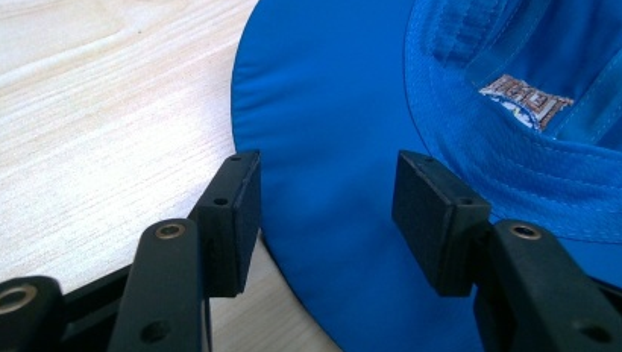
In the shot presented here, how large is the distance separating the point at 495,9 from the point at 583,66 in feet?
0.146

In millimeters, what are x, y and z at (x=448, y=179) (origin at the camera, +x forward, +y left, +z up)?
(83, -35, -1)

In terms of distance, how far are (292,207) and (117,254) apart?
6.1cm

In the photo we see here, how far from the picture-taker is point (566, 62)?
144 millimetres

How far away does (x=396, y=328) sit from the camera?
0.095 metres

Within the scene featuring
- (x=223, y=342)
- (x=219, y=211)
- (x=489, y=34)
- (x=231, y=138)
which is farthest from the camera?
(x=489, y=34)

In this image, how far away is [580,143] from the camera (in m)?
0.133

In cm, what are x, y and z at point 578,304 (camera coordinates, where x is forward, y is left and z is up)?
(5.1, -4.1, -2.0)

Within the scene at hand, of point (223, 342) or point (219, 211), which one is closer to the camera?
point (219, 211)

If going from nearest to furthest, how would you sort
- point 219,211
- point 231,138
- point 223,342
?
point 219,211, point 223,342, point 231,138

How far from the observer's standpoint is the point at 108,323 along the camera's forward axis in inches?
2.39

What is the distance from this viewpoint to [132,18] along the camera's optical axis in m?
0.147

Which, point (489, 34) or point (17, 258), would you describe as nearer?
point (17, 258)

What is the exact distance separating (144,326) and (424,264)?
0.064 meters

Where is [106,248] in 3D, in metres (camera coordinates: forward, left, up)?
(0.109, 0.069, -0.024)

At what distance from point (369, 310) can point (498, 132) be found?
0.273 ft

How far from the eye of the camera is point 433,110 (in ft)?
0.430

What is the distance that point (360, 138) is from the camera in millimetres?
120

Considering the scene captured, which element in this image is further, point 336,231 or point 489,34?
point 489,34

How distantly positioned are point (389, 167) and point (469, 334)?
0.056 metres

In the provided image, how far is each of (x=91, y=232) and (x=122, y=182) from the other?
20 millimetres

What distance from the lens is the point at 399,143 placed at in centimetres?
12.1

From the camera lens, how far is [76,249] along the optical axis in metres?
0.108
